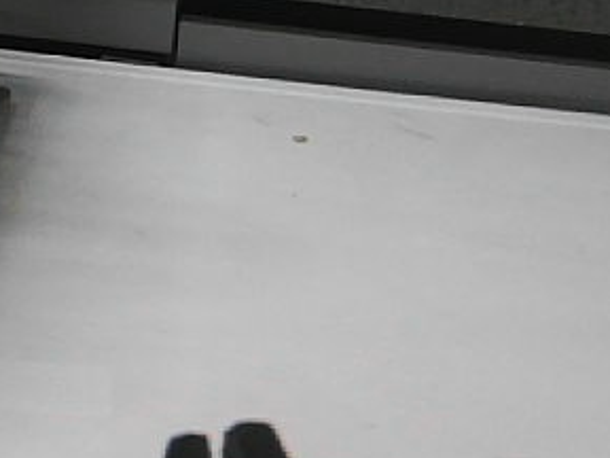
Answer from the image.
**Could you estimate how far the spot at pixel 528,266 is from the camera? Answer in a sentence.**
The distance between the camera and the spot at pixel 528,266 comes out to 523 mm.

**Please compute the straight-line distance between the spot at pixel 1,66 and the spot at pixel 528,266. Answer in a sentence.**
Going straight from the spot at pixel 1,66 to the spot at pixel 528,266 covers 346 mm.

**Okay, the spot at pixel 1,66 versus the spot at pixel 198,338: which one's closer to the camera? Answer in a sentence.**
Depth-wise, of the spot at pixel 1,66 and the spot at pixel 198,338, the nearer is the spot at pixel 198,338.

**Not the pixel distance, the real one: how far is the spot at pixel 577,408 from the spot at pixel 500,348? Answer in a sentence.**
Between the spot at pixel 577,408 and the spot at pixel 500,348, the distance is 42 mm.

